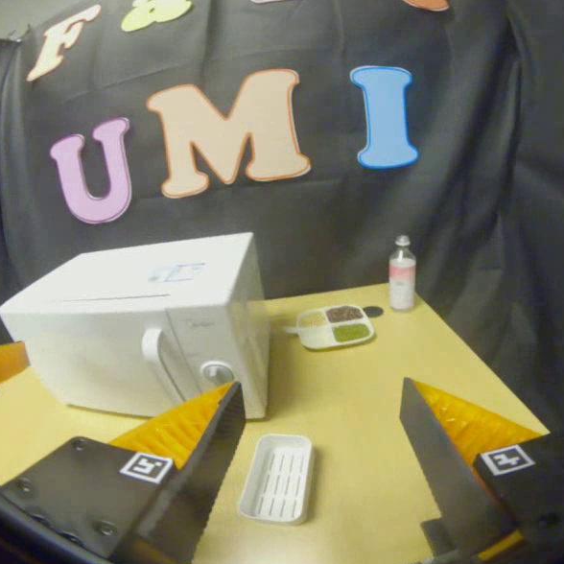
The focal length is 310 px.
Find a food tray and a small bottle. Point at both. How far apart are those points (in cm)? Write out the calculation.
Food tray: pixel (335, 326), depth ≈ 64.8 cm
Small bottle: pixel (402, 274), depth ≈ 66.6 cm
Offset in the image plane ≈ 19.7 cm
Depth offset = 66.6 - 64.8 = 1.8 cm
Distance = sqrt(offset in the image plane^2 + depth offset^2) = sqrt(19.7^2 + 1.8^2) = 19.8 cm
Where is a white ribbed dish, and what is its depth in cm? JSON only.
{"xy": [278, 479], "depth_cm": 29.8}
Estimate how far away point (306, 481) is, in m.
0.275
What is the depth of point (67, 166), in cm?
62.5
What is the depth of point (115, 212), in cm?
69.9
